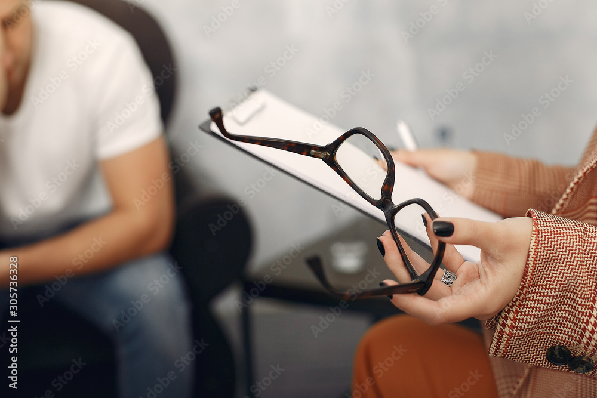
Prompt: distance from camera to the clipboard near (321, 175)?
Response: It's 41.9 centimetres away.

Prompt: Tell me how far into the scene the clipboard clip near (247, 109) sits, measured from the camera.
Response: About 45.0 centimetres from the camera.

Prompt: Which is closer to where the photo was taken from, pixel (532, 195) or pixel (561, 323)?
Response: Going with pixel (561, 323).

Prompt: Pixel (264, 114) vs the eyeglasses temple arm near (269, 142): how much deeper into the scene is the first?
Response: Around 10.3 centimetres, I think.

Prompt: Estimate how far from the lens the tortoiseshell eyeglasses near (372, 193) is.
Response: That's 38.1 centimetres.

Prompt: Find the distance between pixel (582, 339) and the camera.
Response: Approximately 33.4 centimetres.

